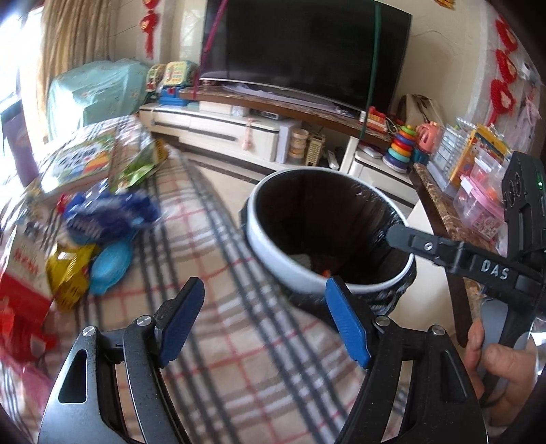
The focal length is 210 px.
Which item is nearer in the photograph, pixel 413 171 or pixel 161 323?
pixel 161 323

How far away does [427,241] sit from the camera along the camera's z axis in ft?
0.374

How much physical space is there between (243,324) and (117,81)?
72.68 inches

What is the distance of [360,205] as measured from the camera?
29.7 centimetres

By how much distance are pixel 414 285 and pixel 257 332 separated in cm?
63.3

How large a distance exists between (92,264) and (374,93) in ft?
3.943

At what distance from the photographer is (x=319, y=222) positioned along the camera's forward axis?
339 millimetres

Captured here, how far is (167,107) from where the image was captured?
120.1 centimetres

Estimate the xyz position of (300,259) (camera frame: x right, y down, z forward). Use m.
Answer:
(0.062, 0.058, 0.345)

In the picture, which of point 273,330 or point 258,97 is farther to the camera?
point 258,97

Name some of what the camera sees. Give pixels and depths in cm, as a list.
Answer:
- bin (273, 253): 17.5 cm
- plaid blanket (239, 359): 12.9 cm

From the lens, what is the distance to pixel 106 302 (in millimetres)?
136

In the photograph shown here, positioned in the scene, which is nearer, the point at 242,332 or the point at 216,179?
the point at 242,332

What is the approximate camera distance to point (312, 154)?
108.2 cm

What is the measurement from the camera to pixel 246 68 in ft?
3.385

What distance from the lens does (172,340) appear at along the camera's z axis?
0.226 feet

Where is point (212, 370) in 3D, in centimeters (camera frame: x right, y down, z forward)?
(-3.6, 10.4, 12.1)

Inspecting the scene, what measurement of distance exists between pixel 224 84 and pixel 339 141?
33.65 inches
